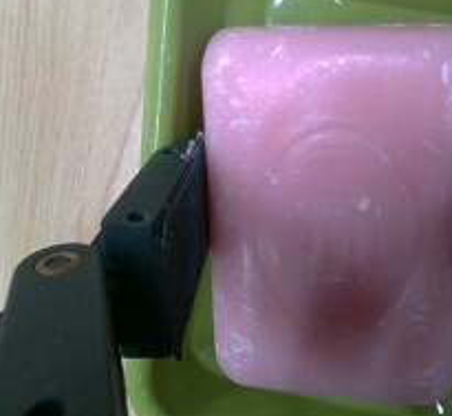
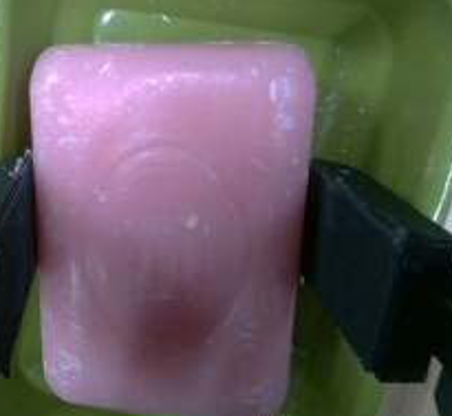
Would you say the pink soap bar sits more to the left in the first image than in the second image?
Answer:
No.
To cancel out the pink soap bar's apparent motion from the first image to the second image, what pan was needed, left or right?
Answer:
Left.
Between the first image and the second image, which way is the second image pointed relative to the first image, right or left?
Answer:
Right.
